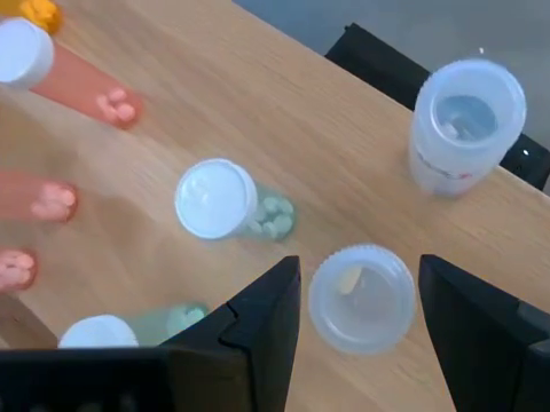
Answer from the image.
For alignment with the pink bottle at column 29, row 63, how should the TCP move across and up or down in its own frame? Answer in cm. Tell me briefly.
Move 12.5 centimetres to the left and 5.7 centimetres up.
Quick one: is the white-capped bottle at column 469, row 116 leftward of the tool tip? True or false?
False
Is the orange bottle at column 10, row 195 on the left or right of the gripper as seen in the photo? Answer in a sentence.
Relative to the end effector, the orange bottle at column 10, row 195 falls on the left.
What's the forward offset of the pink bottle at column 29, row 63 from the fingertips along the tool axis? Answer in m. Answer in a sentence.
Along the gripper's pointing direction, the pink bottle at column 29, row 63 lies ahead of the fingertips by 0.054 metres.
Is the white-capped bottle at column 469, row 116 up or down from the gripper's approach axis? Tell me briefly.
Move up.
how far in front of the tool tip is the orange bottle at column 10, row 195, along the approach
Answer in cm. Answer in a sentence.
Projected onto the approach axis, the distance from the fingertips to the orange bottle at column 10, row 195 comes to 6.0 centimetres.
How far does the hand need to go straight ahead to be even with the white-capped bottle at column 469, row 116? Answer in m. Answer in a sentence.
The along-axis distance from the fingertips to the white-capped bottle at column 469, row 116 works out to 0.019 metres.
